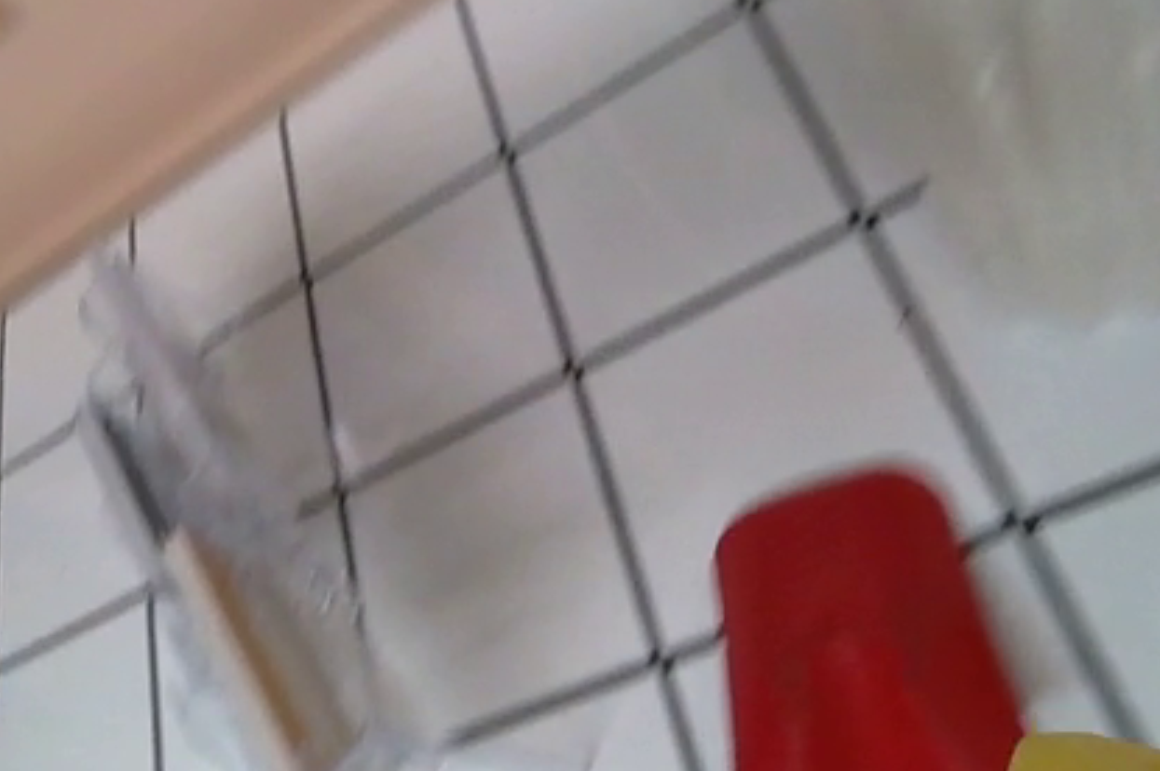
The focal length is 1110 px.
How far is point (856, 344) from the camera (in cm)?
31.1
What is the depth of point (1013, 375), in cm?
28.3
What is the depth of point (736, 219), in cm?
34.9
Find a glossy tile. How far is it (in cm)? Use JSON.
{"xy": [691, 177], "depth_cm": 36.4}
